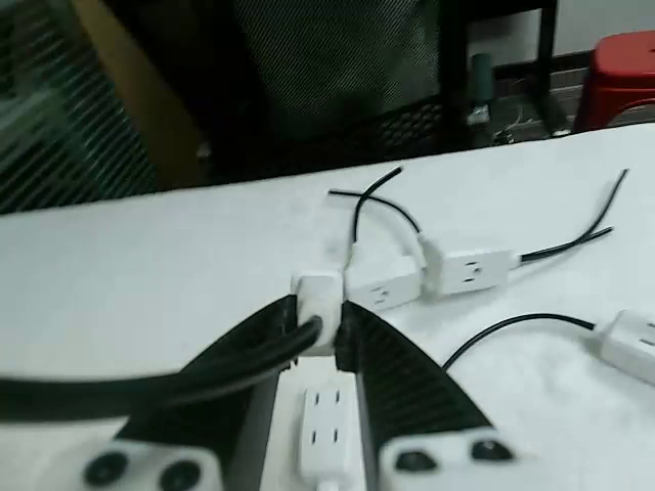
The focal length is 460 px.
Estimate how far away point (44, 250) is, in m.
0.493
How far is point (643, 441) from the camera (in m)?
0.222
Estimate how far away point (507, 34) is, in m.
1.681
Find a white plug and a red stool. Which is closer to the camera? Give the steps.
White plug: pixel (323, 455), depth ~ 23.7 cm
Red stool: pixel (619, 84), depth ~ 104.3 cm
Comparison: 23.7 < 104.3
Answer: white plug
